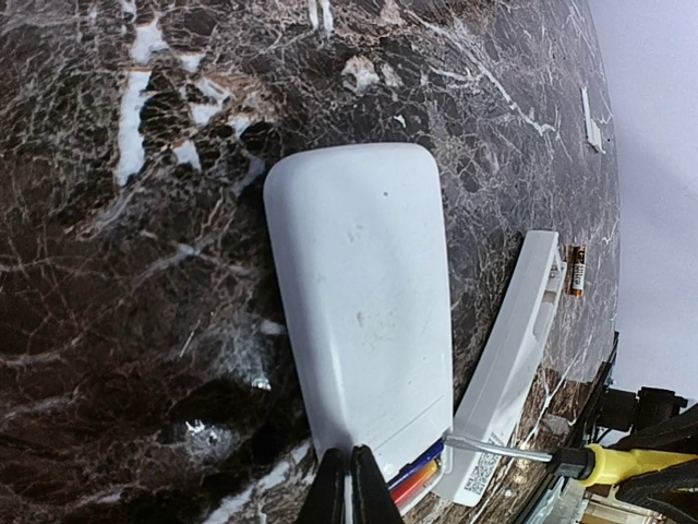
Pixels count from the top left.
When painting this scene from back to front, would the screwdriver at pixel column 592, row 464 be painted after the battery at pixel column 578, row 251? yes
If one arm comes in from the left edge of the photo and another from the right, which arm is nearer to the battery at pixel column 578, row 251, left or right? right
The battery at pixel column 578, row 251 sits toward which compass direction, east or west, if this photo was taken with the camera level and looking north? east
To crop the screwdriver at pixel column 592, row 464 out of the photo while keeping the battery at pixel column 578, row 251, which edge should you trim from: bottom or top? bottom
